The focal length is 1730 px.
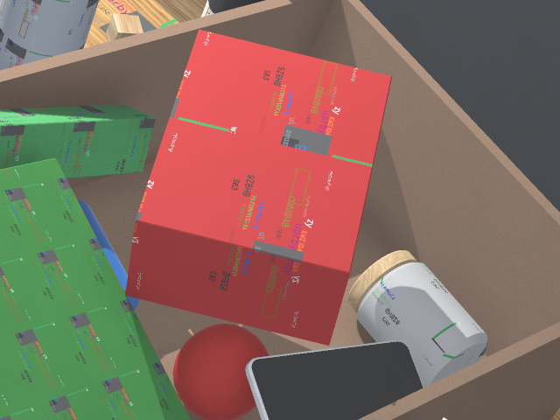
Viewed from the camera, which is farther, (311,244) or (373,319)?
(373,319)

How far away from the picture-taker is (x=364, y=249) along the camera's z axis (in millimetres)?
1585

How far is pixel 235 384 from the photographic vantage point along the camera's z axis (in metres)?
1.341

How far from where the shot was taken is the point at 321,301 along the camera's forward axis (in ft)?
4.163

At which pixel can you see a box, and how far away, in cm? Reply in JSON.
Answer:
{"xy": [259, 188], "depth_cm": 127.9}

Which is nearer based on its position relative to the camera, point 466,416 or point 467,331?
point 466,416

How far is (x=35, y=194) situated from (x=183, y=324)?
0.701ft

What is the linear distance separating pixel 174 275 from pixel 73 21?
34.5cm

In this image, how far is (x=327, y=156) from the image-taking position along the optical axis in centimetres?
131.1

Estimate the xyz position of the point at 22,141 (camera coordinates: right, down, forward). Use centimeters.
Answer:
(-19.6, -5.2, 131.9)

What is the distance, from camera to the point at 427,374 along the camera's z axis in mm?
1443

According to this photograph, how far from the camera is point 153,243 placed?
1.257 metres

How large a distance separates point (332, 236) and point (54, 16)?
1.302ft

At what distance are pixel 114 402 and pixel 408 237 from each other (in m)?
0.421

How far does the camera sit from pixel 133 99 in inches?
57.99

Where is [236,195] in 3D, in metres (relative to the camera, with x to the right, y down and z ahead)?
(-0.032, -0.011, 1.271)

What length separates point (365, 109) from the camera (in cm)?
134.9

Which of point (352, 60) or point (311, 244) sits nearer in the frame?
point (311, 244)
